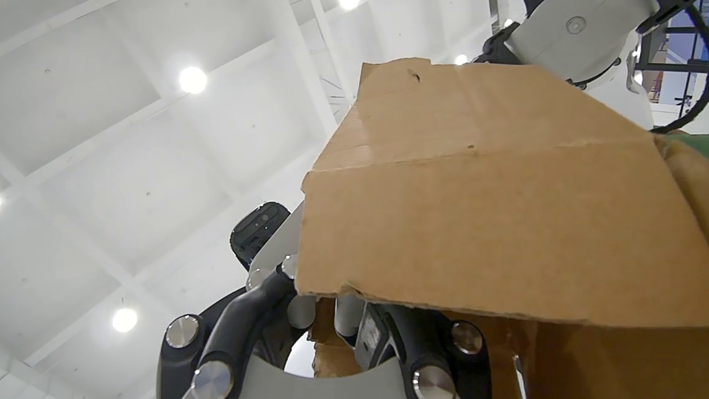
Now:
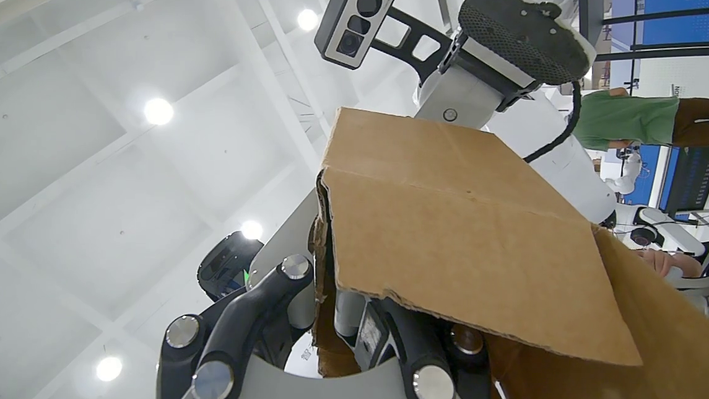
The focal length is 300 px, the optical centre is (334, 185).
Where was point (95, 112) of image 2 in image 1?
[133, 74]
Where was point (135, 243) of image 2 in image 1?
[160, 204]
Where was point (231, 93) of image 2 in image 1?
[264, 67]
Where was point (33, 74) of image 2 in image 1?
[77, 31]
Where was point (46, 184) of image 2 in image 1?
[82, 140]
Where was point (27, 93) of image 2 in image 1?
[70, 49]
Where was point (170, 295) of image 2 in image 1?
[188, 259]
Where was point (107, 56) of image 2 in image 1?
[149, 19]
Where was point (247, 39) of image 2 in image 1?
[286, 14]
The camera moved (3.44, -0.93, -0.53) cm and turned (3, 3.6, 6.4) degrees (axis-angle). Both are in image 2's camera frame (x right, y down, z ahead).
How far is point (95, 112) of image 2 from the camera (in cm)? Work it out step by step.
In image 1: (133, 74)
Lens distortion: small
Without the rotation = (133, 74) rotated by (-3, -3.6, -6.4) degrees = (97, 111)
Disparity in x = 97 − 95 = 2 px, too small to triangulate
Estimated depth ≈ 314.9 cm
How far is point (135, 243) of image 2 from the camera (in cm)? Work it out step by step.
In image 1: (160, 204)
Lens distortion: small
Without the rotation = (160, 204) rotated by (-3, -3.6, -6.4) degrees = (137, 242)
Disparity in x = 137 − 135 = 2 px, too small to triangulate
Estimated depth ≈ 358.5 cm
